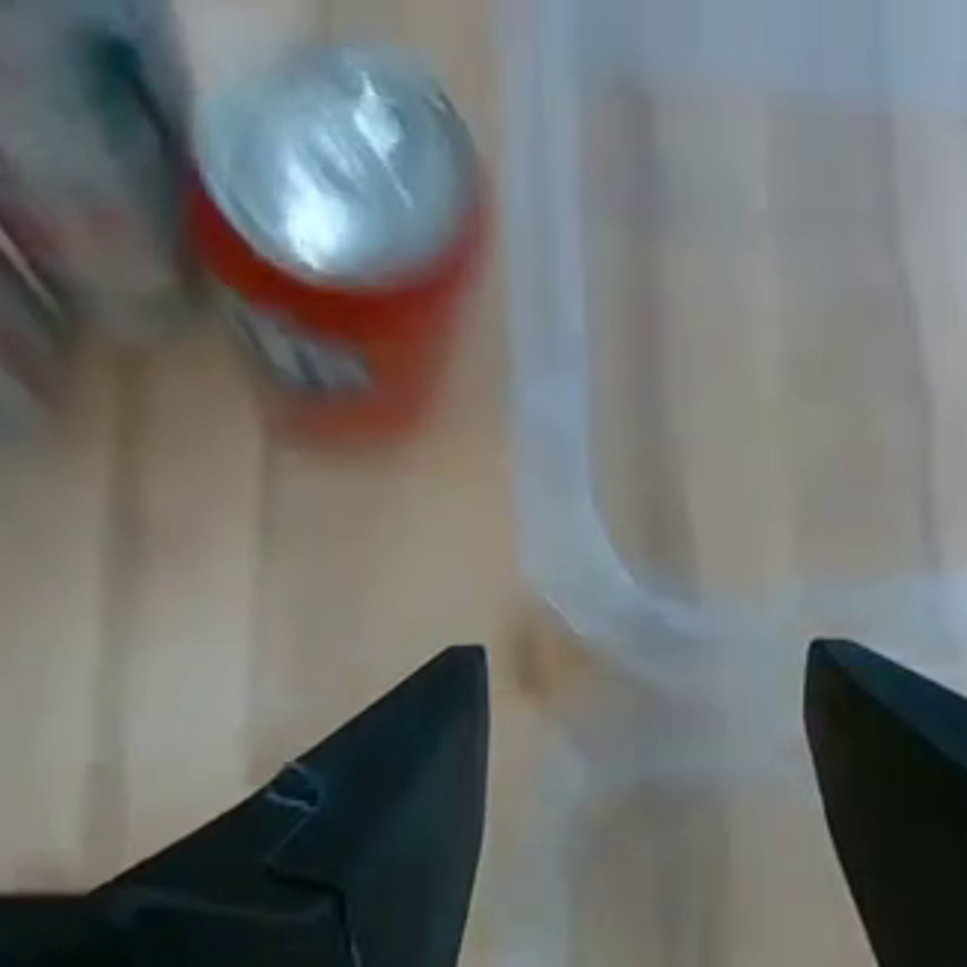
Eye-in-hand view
Please give the horizontal and the vertical move that line up the jaws with the silver can near [40, 78]. (Unit: centimeters) Return JSON. Count right and down as positive.
Answer: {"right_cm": -10.7, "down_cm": -7.2}
